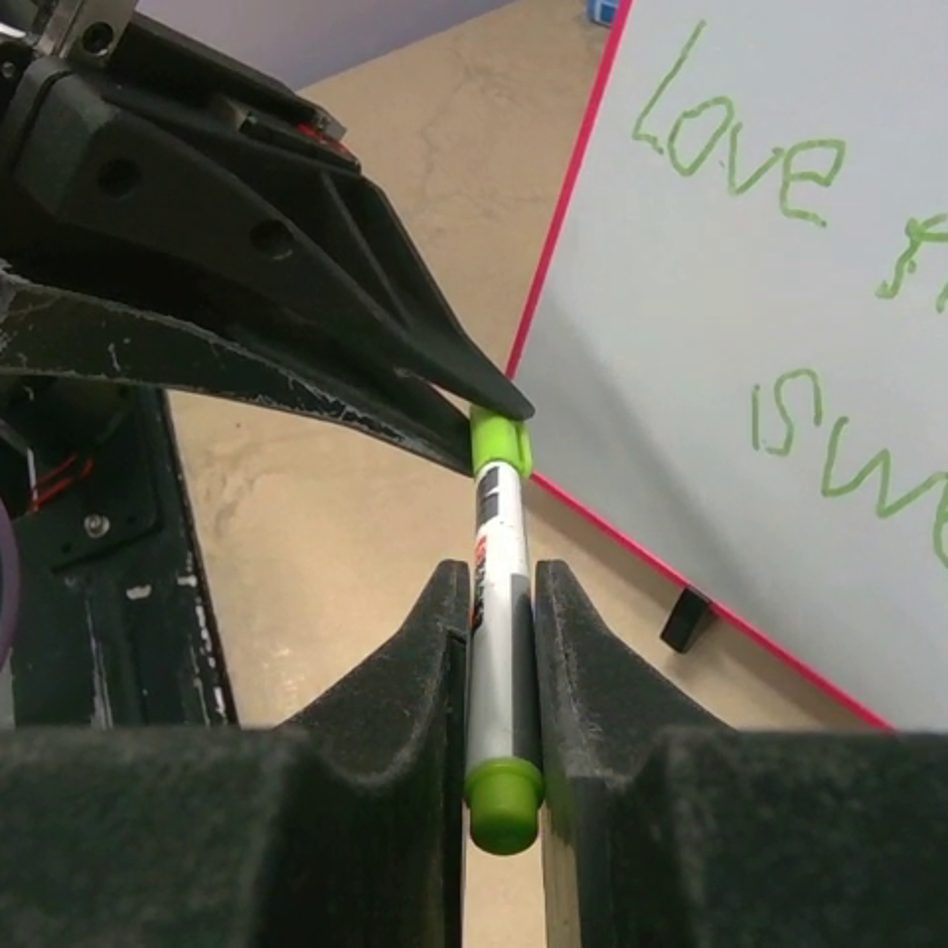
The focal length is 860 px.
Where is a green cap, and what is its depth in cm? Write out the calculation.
Position in the image: (502, 785)
Endpoints: (503, 759), (503, 854)
Size in the image = 854 - 759 = 95 px
Real size ≈ 1.1 cm
Depth = focal length × real size / size in the image = 860 × 1.1 / 95 = 10.0 cm
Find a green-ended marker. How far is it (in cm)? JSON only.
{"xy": [502, 700], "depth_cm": 11.2}
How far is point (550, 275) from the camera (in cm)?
39.3
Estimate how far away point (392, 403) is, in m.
0.205
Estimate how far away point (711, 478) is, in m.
0.370
